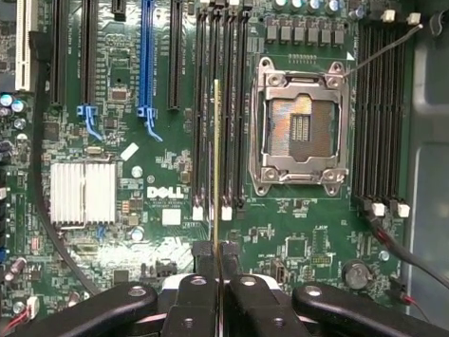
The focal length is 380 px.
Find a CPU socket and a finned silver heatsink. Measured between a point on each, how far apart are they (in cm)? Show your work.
CPU socket: pixel (298, 120), depth ≈ 28.1 cm
Finned silver heatsink: pixel (83, 188), depth ≈ 26.1 cm
Gap in the image plane ≈ 16.3 cm
Depth gap = 28.1 - 26.1 = 2.0 cm
Total distance = sqrt(gap in the image plane^2 + depth gap^2) = sqrt(16.3^2 + 2.0^2) = 16.4 cm
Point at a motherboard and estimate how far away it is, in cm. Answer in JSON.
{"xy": [201, 117], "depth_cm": 27.4}
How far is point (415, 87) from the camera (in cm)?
29.3
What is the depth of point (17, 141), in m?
0.26
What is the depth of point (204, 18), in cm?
26.9
